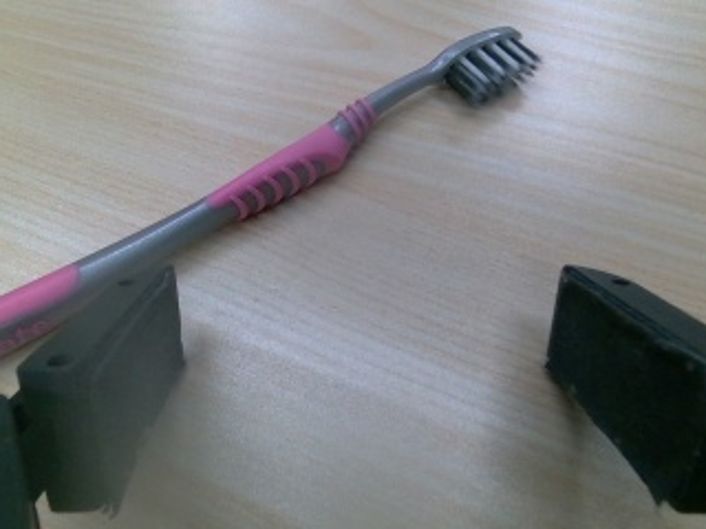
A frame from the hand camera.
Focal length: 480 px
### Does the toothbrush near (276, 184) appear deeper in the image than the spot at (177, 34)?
No.

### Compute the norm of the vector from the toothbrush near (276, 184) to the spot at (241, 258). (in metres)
It's about 0.020 metres.

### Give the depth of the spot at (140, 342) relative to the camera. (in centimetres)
The camera is 7.2 centimetres from the spot at (140, 342).

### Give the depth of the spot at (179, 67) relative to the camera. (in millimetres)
Roughly 147 millimetres.

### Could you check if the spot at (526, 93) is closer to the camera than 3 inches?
No.

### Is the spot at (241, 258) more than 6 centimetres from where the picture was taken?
Yes.

